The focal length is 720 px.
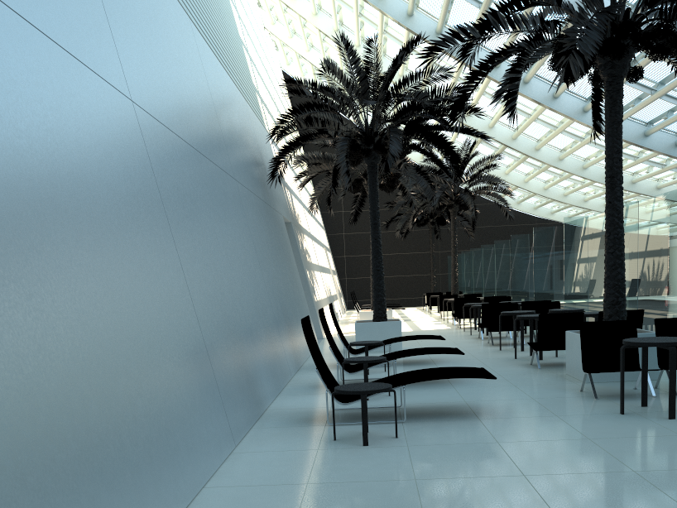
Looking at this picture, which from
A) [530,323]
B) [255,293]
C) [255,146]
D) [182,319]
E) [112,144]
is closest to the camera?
[112,144]

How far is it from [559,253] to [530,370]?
7.05 metres

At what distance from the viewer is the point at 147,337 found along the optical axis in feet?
16.9

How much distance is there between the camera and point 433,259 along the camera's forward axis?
37405 millimetres

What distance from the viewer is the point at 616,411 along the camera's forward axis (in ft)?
24.7

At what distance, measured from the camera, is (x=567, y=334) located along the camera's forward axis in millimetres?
10545

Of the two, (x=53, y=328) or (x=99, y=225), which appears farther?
(x=99, y=225)

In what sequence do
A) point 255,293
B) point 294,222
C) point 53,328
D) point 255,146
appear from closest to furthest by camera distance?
1. point 53,328
2. point 255,293
3. point 255,146
4. point 294,222

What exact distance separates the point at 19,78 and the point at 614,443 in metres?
5.26

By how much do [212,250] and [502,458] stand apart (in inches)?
165

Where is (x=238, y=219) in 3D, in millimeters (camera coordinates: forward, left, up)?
(10976, 1477, 487)

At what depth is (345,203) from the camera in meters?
40.9

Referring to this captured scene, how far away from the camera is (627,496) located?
4601 mm

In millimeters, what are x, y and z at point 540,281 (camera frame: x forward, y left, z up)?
(18109, -5048, -695)

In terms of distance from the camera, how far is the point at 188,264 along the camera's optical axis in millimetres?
7037

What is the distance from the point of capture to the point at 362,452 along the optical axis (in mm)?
6204

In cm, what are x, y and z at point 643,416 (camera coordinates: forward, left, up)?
(720, -313, -165)

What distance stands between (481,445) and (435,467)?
2.73ft

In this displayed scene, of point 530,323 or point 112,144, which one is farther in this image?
point 530,323

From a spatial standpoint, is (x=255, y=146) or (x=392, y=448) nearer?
(x=392, y=448)

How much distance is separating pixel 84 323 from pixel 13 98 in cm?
129

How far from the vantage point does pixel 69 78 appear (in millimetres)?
5291

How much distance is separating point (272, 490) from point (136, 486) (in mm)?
1338
